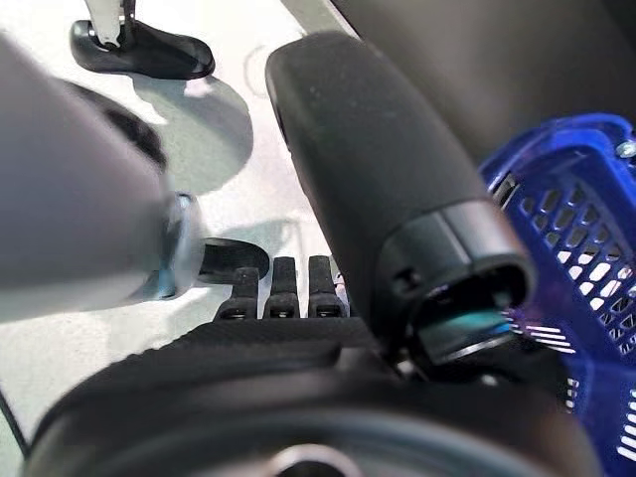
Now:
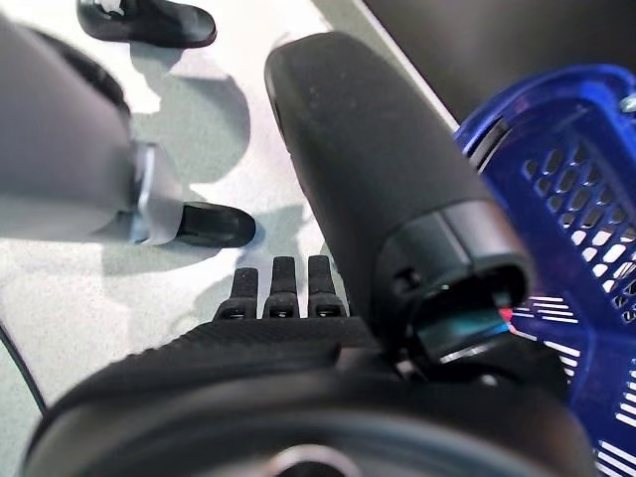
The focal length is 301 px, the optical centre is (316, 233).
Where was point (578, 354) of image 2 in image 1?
[577, 384]
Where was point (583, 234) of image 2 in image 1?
[580, 269]
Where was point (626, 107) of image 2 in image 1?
[624, 153]
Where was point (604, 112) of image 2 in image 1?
[602, 158]
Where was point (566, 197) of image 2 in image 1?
[563, 234]
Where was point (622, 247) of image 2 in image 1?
[618, 283]
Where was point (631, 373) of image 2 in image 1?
[630, 404]
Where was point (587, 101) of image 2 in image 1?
[586, 148]
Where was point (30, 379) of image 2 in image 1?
[14, 425]
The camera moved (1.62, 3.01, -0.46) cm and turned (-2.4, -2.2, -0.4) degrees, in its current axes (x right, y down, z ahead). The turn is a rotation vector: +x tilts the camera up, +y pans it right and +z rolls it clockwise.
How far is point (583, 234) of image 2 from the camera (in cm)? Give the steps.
Match in image 1: (580, 269)
Lens distortion: small
With the camera's turn undone = (580, 269) rotated by (2.4, 2.2, 0.4) degrees = (600, 259)
Parallax in y = 259 - 234 = 25 px
Pixels from centre = 259 - 233 = 26 px
Depth = (focal length * move down - pixels from centre * move ahead) / parallax = (301 * 3.01 - 26 * (-0.46)) / 25 = (906.01 - (-11.96)) / 25 = 917.97 / 25 = 36.7 cm
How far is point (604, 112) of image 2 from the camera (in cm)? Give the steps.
Match in image 1: (602, 158)
Lens distortion: small
With the camera's turn undone = (602, 158) rotated by (2.4, 2.2, 0.4) degrees = (629, 143)
Parallax in y = 143 - 112 = 31 px
Pixels from centre = 143 - 233 = -90 px
Depth = (focal length * move down - pixels from centre * move ahead) / parallax = (301 * 3.01 - (-90) * (-0.46)) / 31 = (906.01 - 41.4) / 31 = 864.61 / 31 = 27.9 cm
